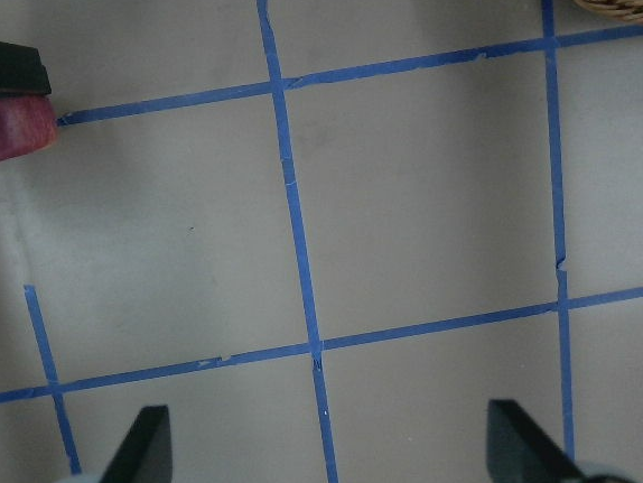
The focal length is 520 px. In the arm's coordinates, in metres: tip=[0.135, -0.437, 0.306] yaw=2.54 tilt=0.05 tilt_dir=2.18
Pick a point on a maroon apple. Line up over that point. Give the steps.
Maroon apple: at (7, 128)
Spot straight below the gripper: (287, 251)
Offset right in the image ≈ -0.194 m
Offset up in the image ≈ 0.107 m
Image right, in the arm's axes = (cos(yaw), sin(yaw)) = (cos(2.54), sin(2.54)) = (-0.824, 0.566)
Image up, in the arm's axes = (-sin(yaw), cos(yaw)) = (-0.566, -0.824)
Move = offset right · image right + offset up · image up = -0.194 · (-0.824, 0.566) + 0.107 · (-0.566, -0.824) = (0.099, -0.198) m
Target = tip + move = (0.135, -0.437) + (0.099, -0.198) = (0.234, -0.635) m
Distance to move = √(0.099² + (-0.198)²) = 0.221 m
Already lined up (within 0.02 m)? 0.221 ≥ 0.02, so no
